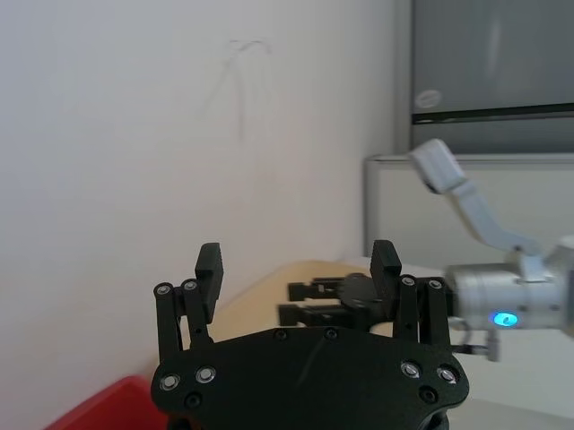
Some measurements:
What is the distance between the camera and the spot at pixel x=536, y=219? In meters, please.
0.673 meters.
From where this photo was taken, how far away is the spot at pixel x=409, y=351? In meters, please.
0.114 meters.
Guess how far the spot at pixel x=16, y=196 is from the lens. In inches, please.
11.2 inches.
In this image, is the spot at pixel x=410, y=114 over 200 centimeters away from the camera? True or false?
False.
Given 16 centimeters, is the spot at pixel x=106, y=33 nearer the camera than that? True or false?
False.
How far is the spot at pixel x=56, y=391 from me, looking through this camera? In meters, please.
0.339 meters.
